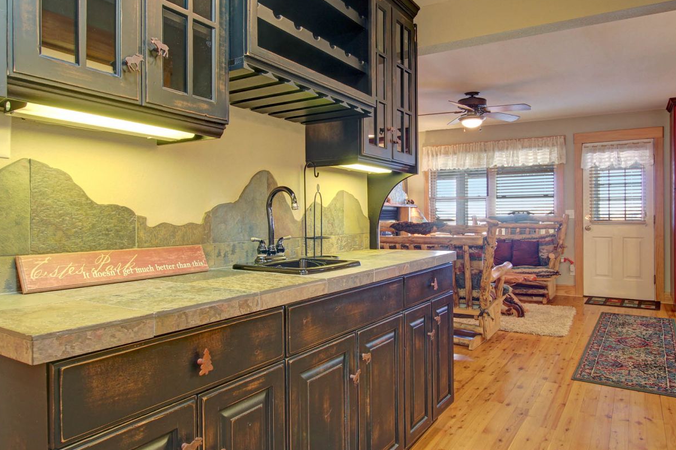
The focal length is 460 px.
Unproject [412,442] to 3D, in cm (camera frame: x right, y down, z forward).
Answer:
(35, 102, 216)

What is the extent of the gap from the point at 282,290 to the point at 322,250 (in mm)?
1153

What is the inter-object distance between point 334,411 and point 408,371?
0.58 m

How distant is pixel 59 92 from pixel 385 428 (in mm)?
1675

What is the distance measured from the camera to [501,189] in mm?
6860

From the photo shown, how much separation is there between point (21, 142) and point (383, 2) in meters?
1.79

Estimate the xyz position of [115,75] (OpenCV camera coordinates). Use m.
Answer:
(-0.58, -0.39, 1.22)

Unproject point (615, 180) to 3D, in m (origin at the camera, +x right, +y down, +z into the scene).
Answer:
(3.79, -0.60, 6.00)

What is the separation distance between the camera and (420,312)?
87.7 inches

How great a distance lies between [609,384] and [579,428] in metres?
0.81

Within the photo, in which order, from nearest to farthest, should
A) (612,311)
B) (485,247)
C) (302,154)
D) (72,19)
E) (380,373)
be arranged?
(72,19) → (380,373) → (302,154) → (485,247) → (612,311)

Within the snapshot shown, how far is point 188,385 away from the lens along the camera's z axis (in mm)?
1145

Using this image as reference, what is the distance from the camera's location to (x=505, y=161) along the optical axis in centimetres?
671

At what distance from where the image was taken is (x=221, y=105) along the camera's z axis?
4.96ft

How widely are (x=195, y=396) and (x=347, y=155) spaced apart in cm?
143

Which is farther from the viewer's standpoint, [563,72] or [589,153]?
[589,153]

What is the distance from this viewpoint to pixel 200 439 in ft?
3.82

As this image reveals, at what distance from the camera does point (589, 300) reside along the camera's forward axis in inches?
236

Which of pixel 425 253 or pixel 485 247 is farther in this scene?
pixel 485 247

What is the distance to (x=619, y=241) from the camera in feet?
19.6

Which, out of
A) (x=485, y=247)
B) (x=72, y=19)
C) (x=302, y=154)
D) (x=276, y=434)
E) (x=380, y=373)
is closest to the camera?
(x=72, y=19)

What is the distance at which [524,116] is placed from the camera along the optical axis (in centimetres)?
620

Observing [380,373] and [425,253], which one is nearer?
[380,373]
